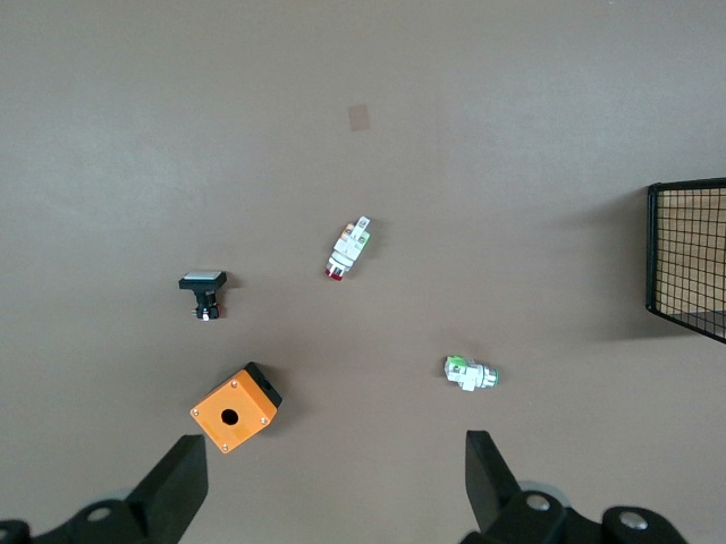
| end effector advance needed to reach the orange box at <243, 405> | 36 cm |
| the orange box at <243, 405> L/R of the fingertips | left |
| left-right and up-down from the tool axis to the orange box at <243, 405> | 14 cm to the left, then 13 cm down |
